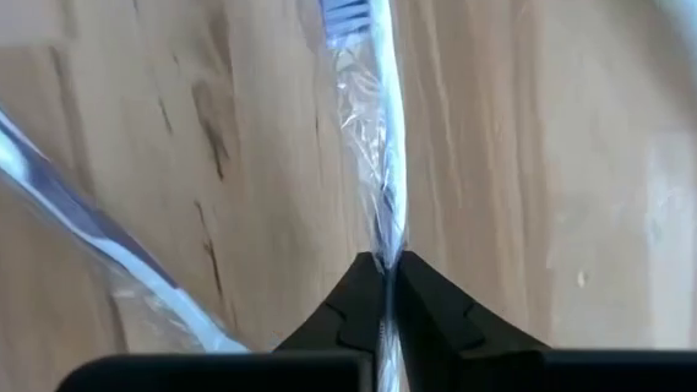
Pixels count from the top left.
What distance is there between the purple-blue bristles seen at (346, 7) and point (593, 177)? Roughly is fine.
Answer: About 10 cm
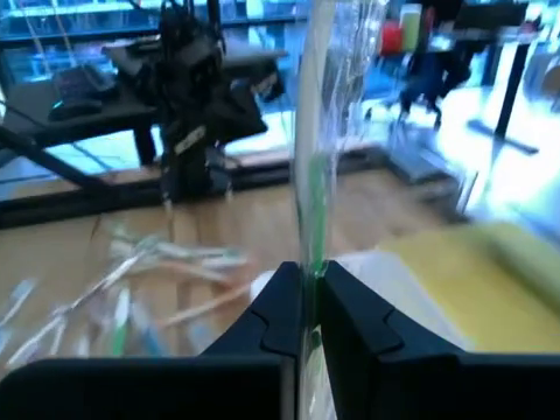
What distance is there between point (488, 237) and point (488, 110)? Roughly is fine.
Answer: About 360 cm
